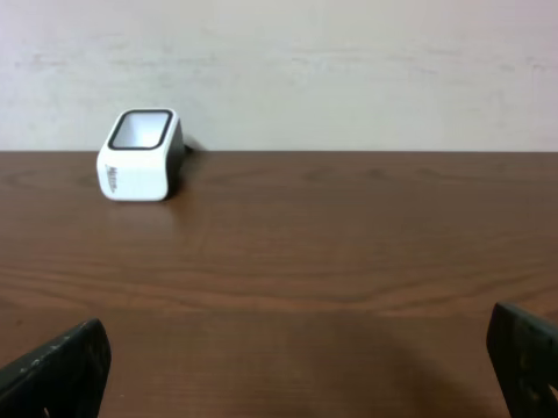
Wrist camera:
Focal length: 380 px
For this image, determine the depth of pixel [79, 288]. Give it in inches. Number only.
13.9
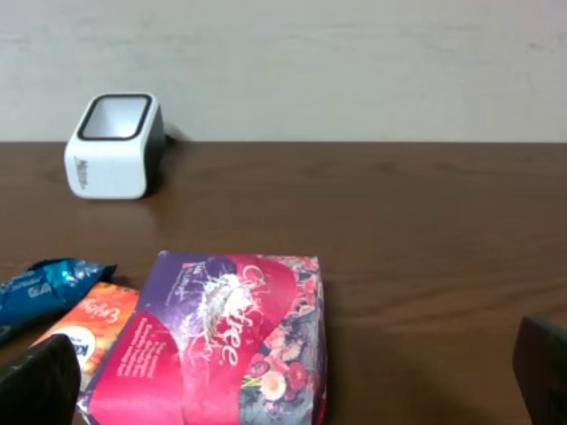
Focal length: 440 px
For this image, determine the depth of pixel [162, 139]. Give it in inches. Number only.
21.2
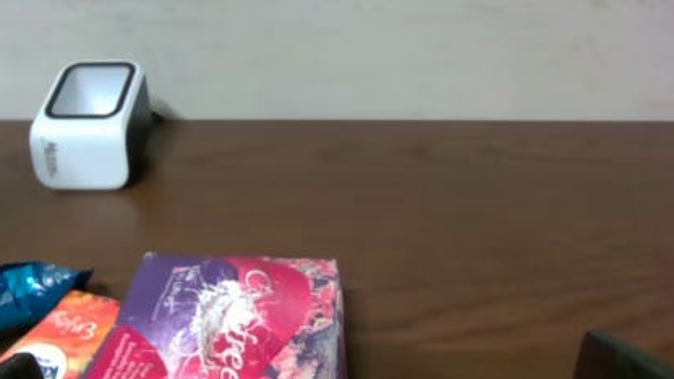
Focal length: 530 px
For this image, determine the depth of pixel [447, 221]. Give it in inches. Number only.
17.3
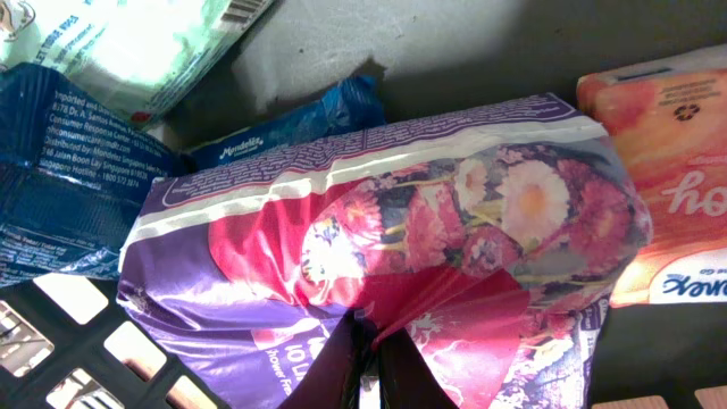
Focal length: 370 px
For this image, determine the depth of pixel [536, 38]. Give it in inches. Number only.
4.4
